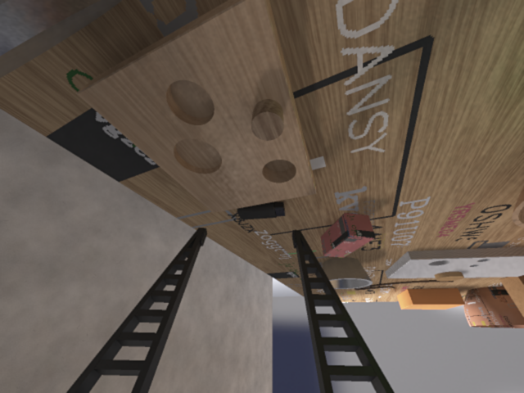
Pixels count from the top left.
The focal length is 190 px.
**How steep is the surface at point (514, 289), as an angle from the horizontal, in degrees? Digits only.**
90

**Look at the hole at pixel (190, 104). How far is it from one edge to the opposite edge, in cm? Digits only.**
2.2

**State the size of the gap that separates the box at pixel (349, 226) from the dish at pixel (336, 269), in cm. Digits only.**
6.8

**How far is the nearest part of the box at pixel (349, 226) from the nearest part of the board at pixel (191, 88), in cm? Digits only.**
6.8

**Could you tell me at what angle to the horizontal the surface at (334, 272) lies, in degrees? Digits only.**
72

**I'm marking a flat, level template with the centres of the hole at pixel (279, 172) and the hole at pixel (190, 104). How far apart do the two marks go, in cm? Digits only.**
6.3

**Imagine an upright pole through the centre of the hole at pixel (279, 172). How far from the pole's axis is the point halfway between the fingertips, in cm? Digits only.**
6.1

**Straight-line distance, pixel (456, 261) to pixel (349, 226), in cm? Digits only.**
21.4

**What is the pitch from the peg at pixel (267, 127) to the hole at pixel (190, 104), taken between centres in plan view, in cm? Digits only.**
3.6

